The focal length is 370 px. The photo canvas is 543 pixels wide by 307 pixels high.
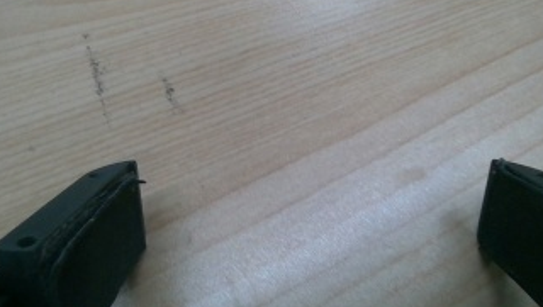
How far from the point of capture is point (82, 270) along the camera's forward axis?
0.210ft

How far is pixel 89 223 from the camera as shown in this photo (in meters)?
0.066

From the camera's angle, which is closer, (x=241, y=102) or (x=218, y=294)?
(x=218, y=294)

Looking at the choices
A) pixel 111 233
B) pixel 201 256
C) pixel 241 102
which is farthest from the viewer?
pixel 241 102

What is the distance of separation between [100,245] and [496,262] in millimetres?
91

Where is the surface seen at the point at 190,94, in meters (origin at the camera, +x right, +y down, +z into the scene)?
(-0.026, -0.019, 0.121)

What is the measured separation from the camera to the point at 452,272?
0.309 feet

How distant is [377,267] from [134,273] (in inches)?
2.48

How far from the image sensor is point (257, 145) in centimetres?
11.2

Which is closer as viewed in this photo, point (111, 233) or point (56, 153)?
point (111, 233)

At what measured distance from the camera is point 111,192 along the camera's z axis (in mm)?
74

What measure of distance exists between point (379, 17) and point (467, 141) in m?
0.056

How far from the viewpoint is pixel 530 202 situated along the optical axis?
7.1 centimetres

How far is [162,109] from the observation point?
11.8 cm

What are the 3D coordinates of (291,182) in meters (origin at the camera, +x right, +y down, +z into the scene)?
(0.006, 0.008, 0.106)

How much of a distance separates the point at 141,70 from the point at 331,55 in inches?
2.57

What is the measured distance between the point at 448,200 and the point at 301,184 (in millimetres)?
41

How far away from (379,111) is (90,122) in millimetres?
91

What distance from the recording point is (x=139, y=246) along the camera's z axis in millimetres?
94

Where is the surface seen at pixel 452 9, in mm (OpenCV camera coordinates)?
(67, -54, 137)

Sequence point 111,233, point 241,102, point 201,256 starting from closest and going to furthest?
point 111,233 → point 201,256 → point 241,102

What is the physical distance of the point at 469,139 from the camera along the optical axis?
11.1 cm

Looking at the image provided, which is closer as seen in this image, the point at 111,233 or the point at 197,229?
the point at 111,233
